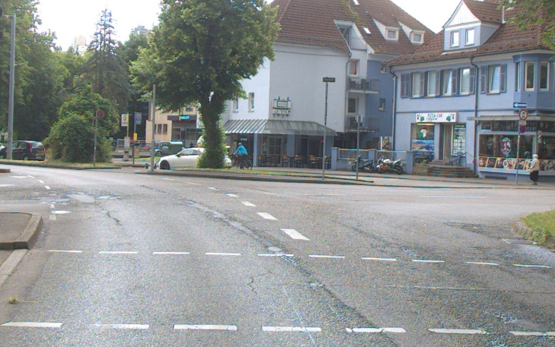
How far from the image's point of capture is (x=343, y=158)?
55.1 m

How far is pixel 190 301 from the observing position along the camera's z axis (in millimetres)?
7623

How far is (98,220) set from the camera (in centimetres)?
1441

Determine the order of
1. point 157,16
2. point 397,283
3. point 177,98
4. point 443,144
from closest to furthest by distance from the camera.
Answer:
point 397,283
point 157,16
point 177,98
point 443,144

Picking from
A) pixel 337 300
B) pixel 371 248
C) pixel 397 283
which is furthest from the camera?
pixel 371 248

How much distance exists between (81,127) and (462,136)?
23838 mm

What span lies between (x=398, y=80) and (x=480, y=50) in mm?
8483

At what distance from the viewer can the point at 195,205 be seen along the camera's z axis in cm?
1796

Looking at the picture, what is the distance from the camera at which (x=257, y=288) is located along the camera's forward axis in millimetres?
8098

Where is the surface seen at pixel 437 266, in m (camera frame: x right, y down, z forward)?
(2.05, 1.13, 9.94)

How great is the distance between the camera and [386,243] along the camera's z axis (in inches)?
483

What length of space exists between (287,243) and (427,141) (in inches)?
1651

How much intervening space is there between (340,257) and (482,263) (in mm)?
1935

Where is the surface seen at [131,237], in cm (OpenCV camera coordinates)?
(-224, 93, 1183)

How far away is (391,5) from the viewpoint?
2614 inches

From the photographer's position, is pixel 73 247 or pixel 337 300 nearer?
pixel 337 300

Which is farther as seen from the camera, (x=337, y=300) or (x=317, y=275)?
(x=317, y=275)

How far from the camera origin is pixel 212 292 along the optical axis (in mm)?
7815

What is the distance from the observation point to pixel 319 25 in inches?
2358

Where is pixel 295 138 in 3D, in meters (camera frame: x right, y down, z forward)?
(1.31, -2.49, 57.49)

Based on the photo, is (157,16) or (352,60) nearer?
(157,16)

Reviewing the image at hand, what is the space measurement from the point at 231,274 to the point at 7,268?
248 cm

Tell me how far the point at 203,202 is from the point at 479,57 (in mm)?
32846
